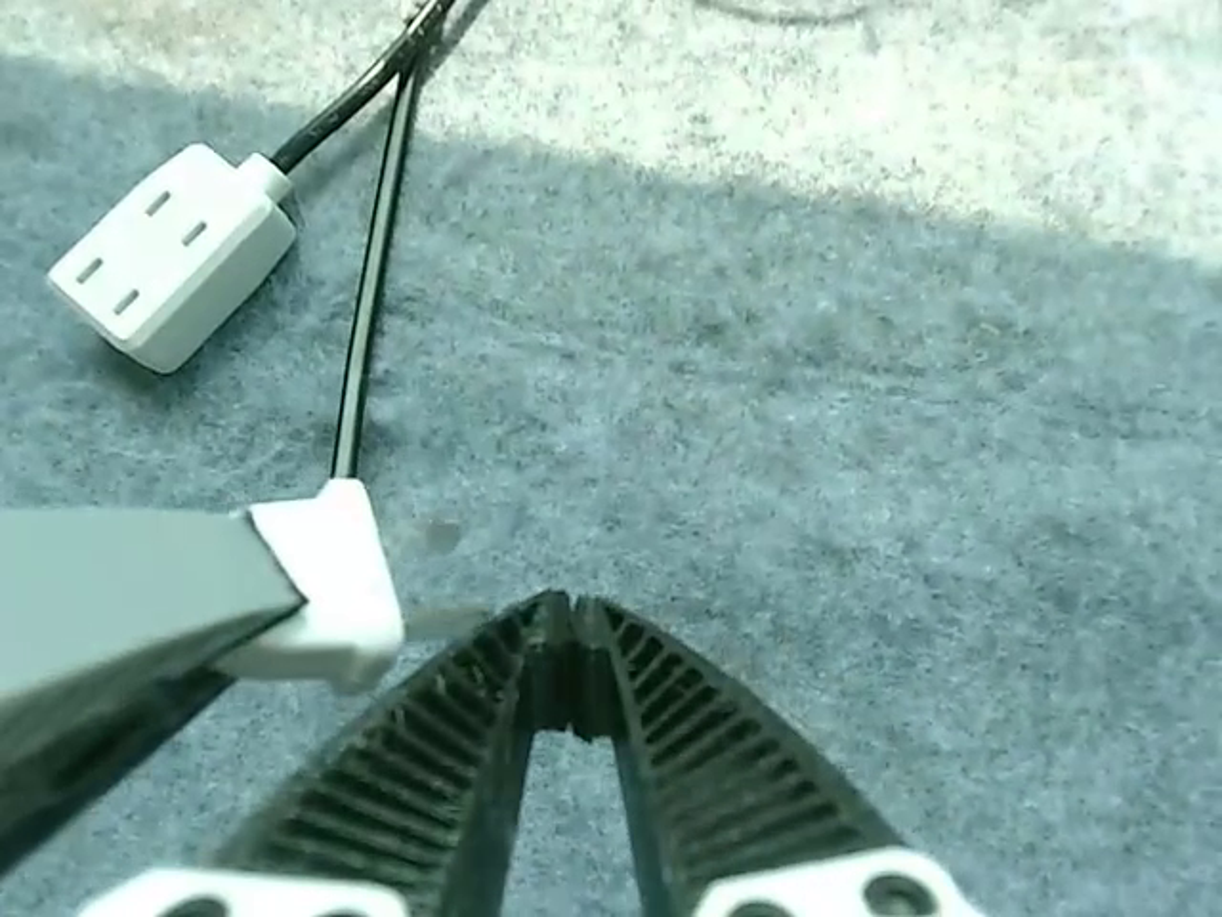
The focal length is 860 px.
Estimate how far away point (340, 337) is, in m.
0.214
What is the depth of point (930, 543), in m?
0.197
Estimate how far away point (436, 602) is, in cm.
19.8
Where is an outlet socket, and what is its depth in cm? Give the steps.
Location: (172, 247)
Opposite edges: (100, 332), (268, 163)
Size in pixels = √((268 − 100)² + (332 − 163)²) = 238 px
Physical size ≈ 5.6 cm
Distance from the camera = focal length × physical size / size in pixels = 860 × 5.6 / 238 = 20.2 cm
